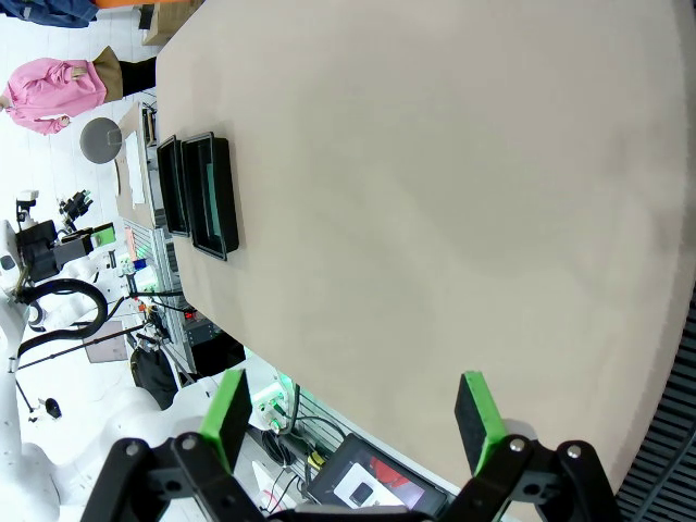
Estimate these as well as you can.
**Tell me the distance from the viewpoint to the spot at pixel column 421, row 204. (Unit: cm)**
29.5

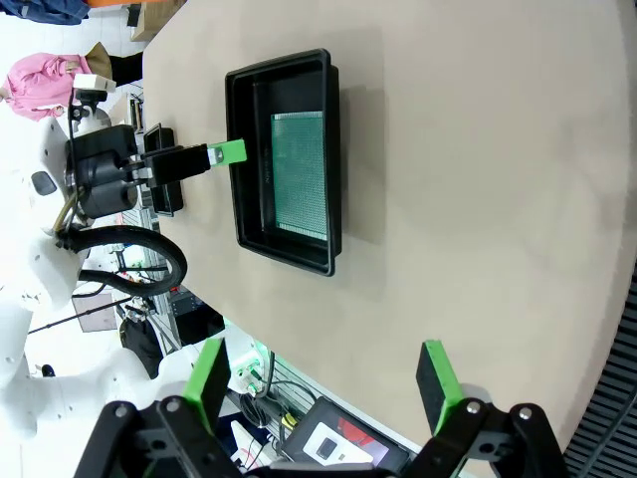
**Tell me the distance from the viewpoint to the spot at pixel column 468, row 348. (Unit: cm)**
26.7

